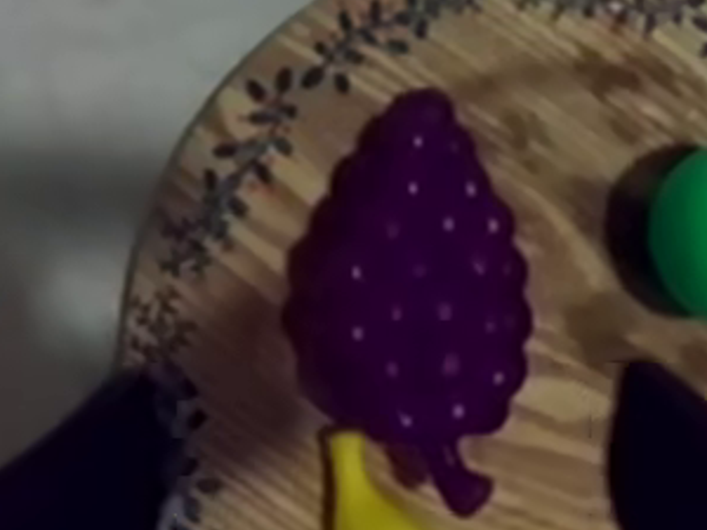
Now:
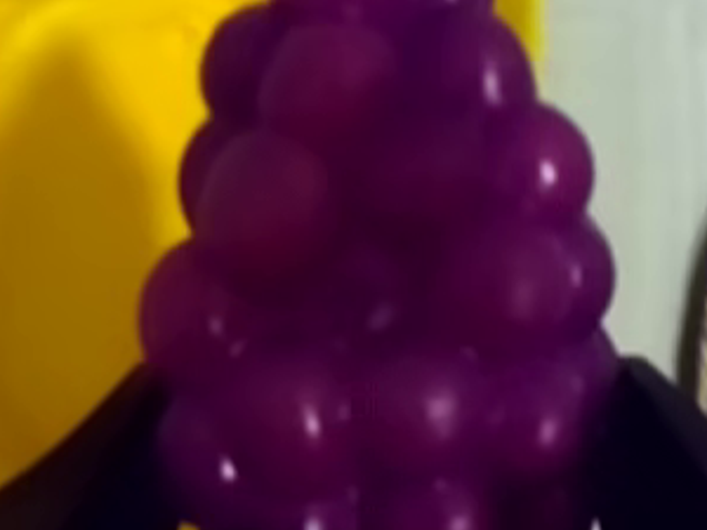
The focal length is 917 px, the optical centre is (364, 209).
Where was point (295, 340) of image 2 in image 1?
moved
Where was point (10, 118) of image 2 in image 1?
out of view
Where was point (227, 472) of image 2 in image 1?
moved
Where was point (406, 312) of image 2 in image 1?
moved
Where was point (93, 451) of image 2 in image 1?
on the gripper
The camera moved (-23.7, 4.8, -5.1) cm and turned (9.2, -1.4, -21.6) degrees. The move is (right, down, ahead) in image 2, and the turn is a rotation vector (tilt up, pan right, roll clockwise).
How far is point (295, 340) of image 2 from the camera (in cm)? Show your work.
In image 1: it moved, so can't triangulate
Depth by eye ≈ 11.2 cm
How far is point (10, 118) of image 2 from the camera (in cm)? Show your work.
In image 1: out of view, so can't triangulate
Depth by eye ≈ 31.2 cm
